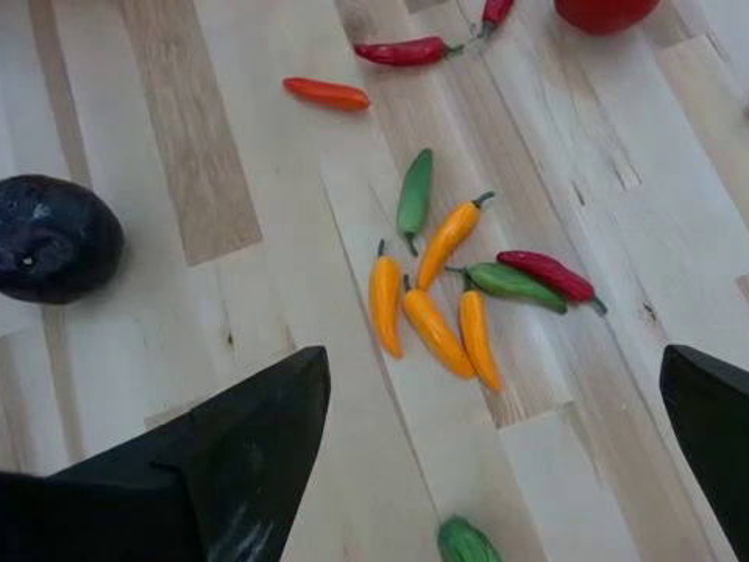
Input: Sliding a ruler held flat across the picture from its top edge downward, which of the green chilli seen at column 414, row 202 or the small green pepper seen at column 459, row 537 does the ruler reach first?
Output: The green chilli.
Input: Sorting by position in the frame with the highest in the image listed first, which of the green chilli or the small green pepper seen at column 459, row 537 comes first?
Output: The green chilli.
